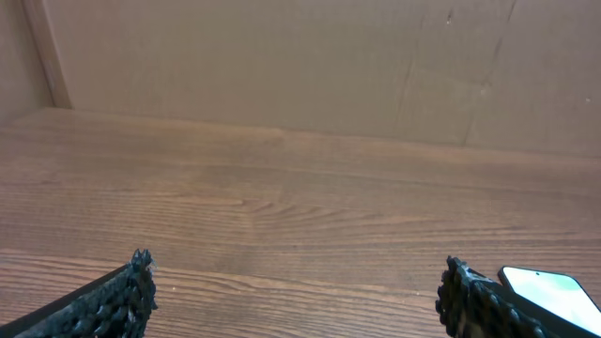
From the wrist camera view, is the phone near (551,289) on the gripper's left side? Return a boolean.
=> false
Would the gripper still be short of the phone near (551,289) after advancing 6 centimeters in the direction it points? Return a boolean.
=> true
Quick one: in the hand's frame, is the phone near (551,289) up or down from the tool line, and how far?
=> down by 16.8 centimeters
